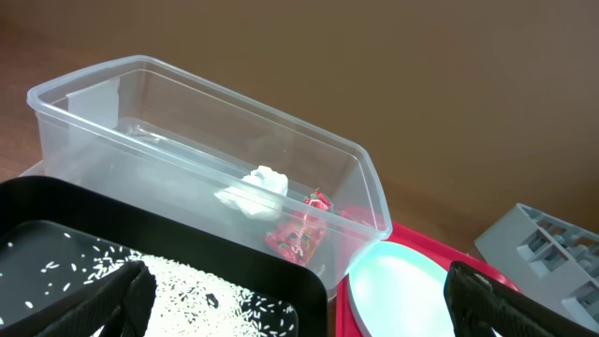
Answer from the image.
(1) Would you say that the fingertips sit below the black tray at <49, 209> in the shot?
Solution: Yes.
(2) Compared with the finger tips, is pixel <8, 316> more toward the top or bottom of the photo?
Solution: Pixel <8, 316> is nearer the bottom of the photo than the finger tips.
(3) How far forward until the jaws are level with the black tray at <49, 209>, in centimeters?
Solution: Looking down the gripper's axis, the fingertips are behind the black tray at <49, 209> by 14.2 cm.
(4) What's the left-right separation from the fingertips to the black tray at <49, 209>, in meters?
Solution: The horizontal offset in the image from the tool tip to the black tray at <49, 209> is 0.212 m left.
